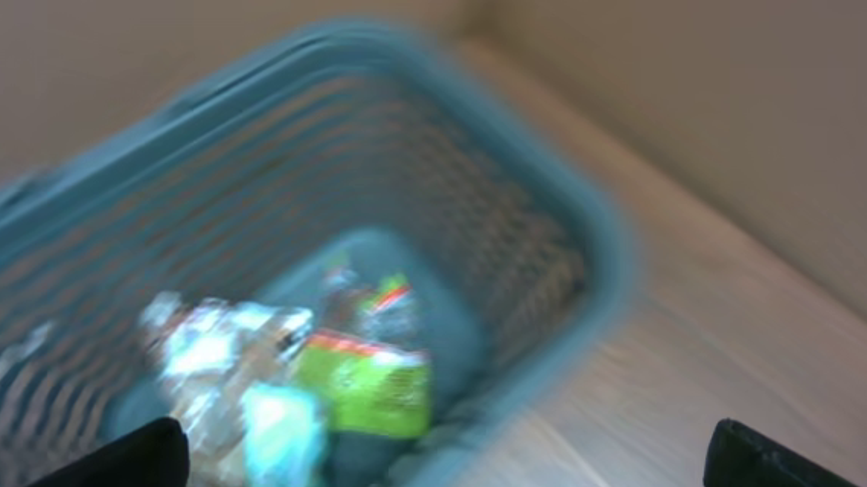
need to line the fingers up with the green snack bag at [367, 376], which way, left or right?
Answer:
left
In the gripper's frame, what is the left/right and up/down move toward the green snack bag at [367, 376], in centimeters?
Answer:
7 centimeters left; 24 centimeters down
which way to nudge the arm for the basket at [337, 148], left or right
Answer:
left
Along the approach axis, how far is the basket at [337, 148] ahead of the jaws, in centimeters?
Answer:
37 centimeters
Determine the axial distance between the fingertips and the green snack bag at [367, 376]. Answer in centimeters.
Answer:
33 centimeters
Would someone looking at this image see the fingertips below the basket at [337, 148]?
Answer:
yes
